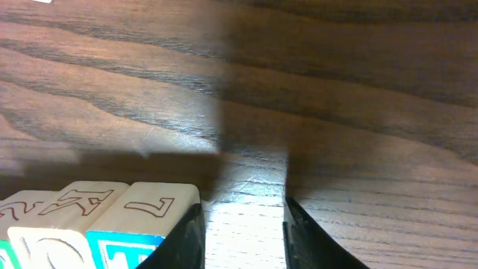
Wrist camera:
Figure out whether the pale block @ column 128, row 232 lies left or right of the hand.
left

